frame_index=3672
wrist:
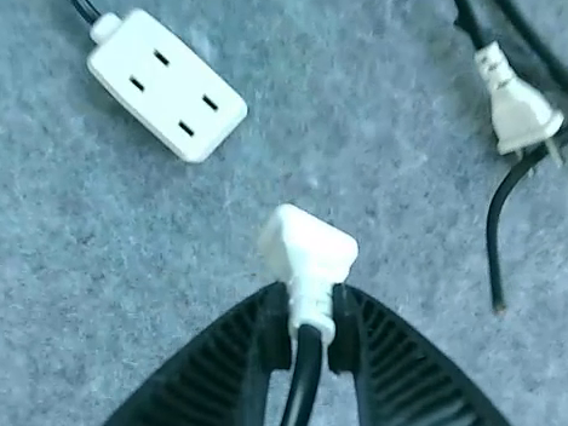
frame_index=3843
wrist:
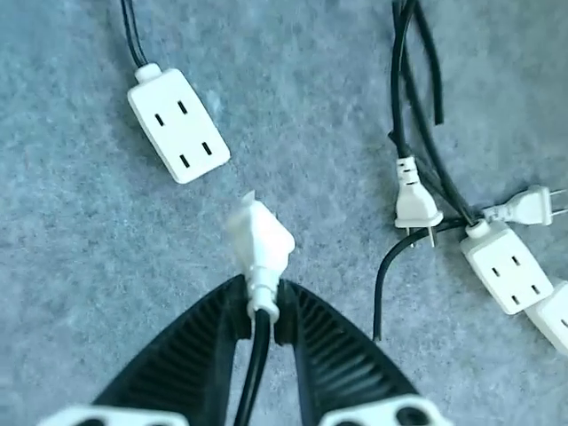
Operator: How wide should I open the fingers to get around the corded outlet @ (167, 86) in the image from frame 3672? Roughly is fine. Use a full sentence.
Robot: The real-world width of the corded outlet @ (167, 86) in the image from frame 3672 is close to 3cm.
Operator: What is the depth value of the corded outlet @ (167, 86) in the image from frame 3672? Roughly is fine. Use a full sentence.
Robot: The depth at the corded outlet @ (167, 86) in the image from frame 3672 is 18cm.
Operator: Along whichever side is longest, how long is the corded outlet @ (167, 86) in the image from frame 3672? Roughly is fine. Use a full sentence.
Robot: The length of the corded outlet @ (167, 86) in the image from frame 3672 is about 6cm.
